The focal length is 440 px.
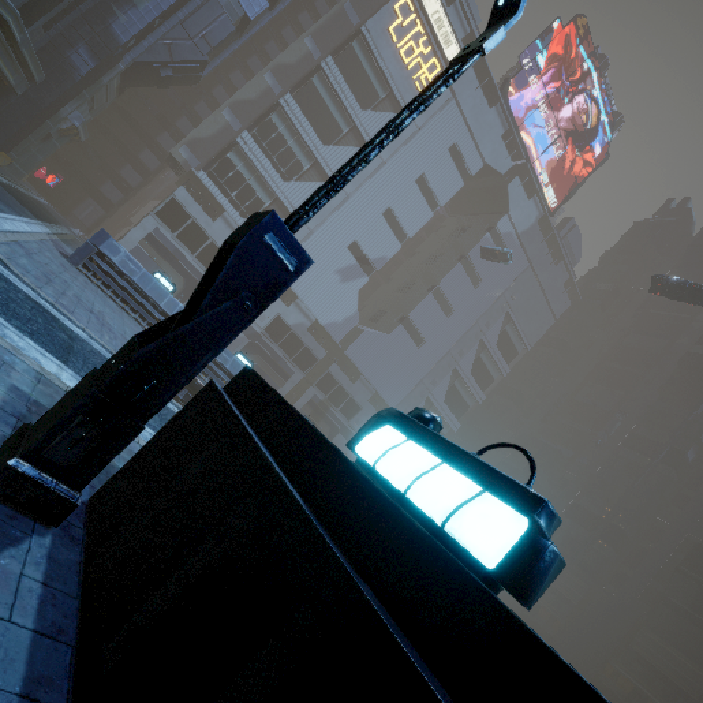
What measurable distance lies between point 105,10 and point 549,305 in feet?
213

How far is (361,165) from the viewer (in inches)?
157

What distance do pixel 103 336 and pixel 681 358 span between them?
68.4 meters

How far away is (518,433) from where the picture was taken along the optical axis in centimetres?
7110

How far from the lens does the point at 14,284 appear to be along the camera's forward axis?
8330 millimetres

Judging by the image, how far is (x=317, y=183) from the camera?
48989mm

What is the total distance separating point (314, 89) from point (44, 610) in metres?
53.2

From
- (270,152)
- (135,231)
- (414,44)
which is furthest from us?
(414,44)

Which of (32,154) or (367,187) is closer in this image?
(32,154)

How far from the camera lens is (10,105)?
29.6 meters

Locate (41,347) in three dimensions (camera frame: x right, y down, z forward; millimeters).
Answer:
(-4813, -48, 6592)

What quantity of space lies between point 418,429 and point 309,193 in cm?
4981

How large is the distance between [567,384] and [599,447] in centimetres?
1335

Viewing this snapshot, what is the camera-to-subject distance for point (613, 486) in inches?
2105

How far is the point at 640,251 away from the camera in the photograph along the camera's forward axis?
78.3m

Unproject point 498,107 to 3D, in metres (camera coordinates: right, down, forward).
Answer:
(18.51, -30.72, 58.16)

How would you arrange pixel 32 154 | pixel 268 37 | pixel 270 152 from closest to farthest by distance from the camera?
1. pixel 32 154
2. pixel 270 152
3. pixel 268 37

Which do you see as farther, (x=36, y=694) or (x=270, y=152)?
(x=270, y=152)

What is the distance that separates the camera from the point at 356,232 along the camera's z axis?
52.6m

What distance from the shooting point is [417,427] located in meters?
2.45

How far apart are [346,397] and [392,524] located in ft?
182

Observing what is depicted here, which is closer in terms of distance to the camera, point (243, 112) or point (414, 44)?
point (243, 112)

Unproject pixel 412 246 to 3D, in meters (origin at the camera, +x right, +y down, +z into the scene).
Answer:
(10.97, -18.83, 81.32)
